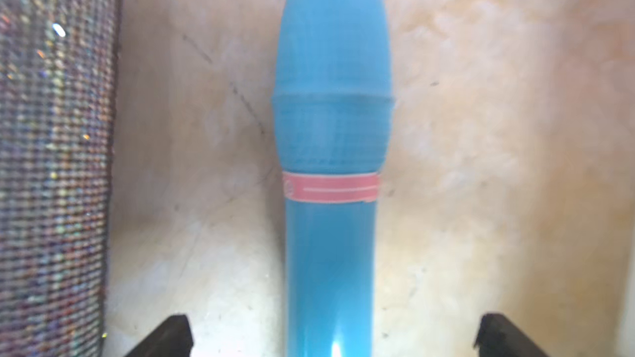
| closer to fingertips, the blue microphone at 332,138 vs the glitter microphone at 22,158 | The blue microphone. |
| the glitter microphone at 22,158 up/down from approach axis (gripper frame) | Up by 47 mm. |
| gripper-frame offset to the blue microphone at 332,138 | Left by 1 mm, up by 39 mm, forward by 38 mm. |
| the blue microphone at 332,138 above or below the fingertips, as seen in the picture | Above. |
